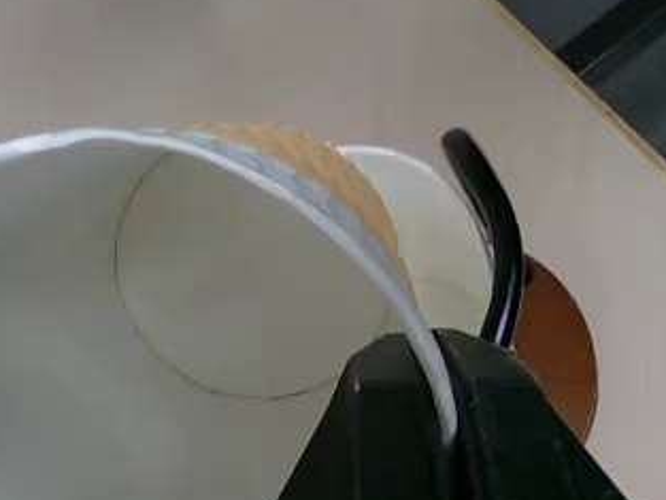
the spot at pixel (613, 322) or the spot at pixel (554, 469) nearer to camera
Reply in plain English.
For the spot at pixel (613, 322) versus the spot at pixel (554, 469), closer to the camera is the spot at pixel (554, 469).
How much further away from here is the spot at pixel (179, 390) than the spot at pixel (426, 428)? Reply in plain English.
The spot at pixel (179, 390) is farther from the camera than the spot at pixel (426, 428) by 7.9 cm.
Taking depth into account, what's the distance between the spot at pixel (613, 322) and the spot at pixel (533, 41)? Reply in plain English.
Taking depth into account, the spot at pixel (613, 322) and the spot at pixel (533, 41) are 11.5 cm apart.
